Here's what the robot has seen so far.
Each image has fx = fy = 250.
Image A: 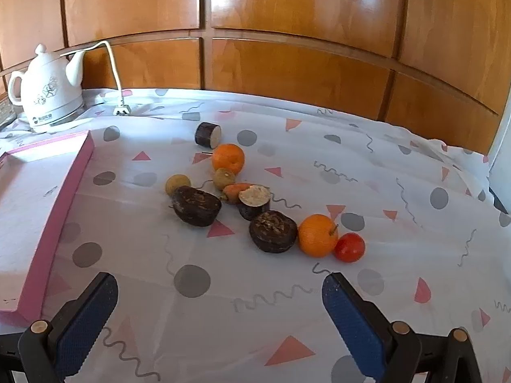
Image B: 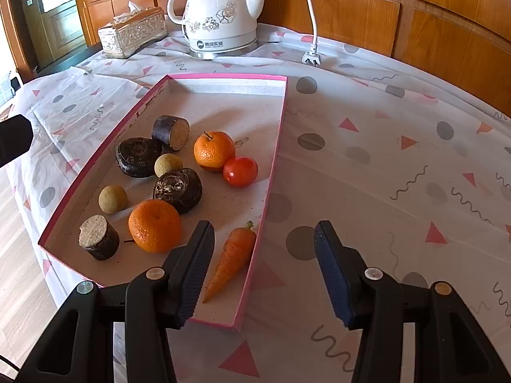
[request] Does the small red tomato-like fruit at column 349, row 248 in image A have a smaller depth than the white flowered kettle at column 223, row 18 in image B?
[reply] Yes.
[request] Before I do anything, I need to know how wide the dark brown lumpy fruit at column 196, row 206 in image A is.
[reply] 49 millimeters.
